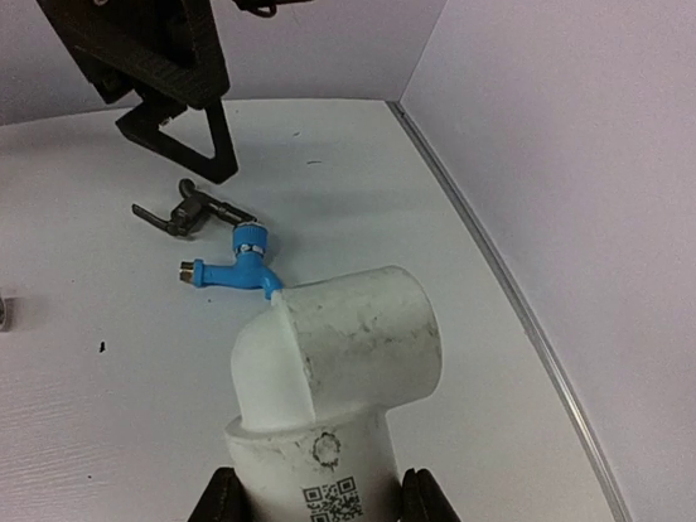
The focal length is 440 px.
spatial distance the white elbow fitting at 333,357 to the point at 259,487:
3.2cm.
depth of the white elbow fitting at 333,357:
8.3cm.
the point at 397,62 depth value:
70.9cm.
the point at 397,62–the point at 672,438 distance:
70.9cm.
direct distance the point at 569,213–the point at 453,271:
17.2cm.
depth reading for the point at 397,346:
8.8cm.
